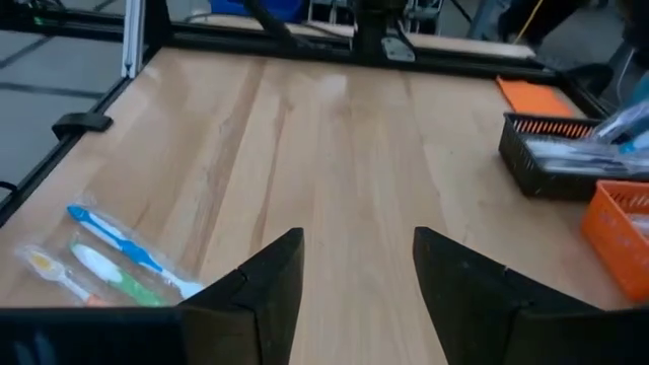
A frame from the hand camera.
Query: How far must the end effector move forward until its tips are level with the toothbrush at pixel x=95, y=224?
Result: 170 mm
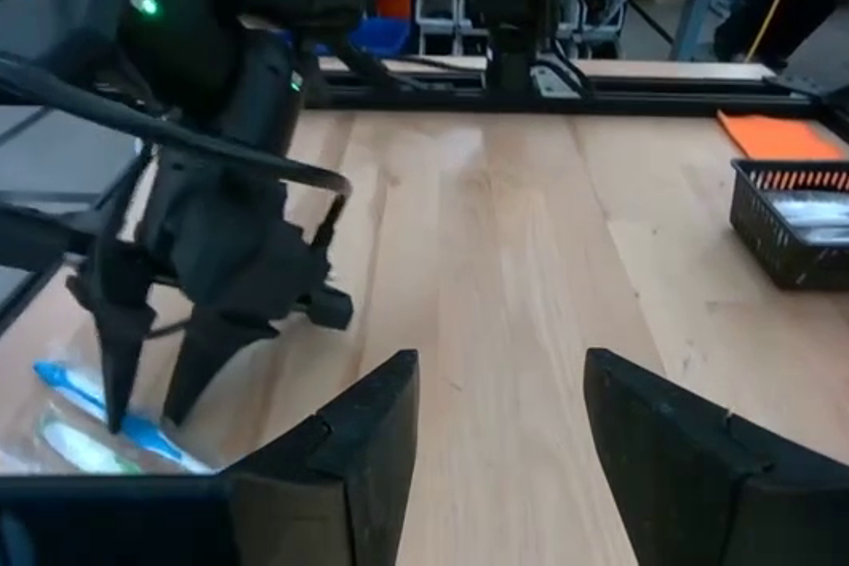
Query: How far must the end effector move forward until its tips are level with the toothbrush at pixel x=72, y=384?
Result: 162 mm
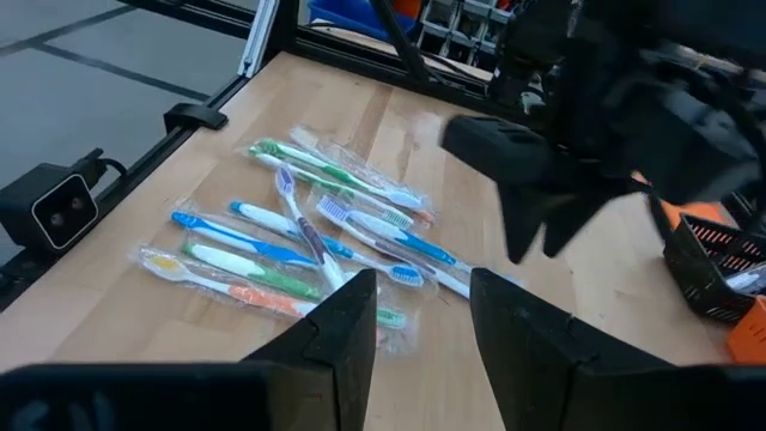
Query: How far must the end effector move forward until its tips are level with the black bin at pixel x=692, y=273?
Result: 255 mm
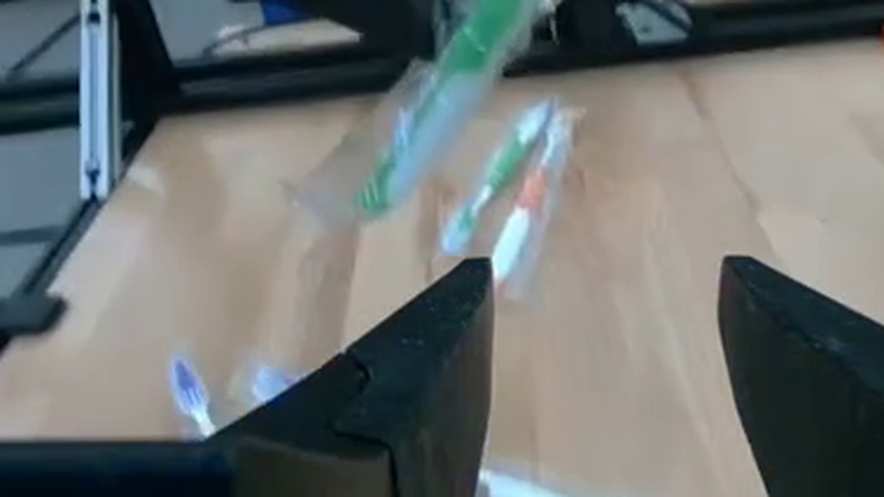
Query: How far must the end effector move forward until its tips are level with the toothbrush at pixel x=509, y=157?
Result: 378 mm
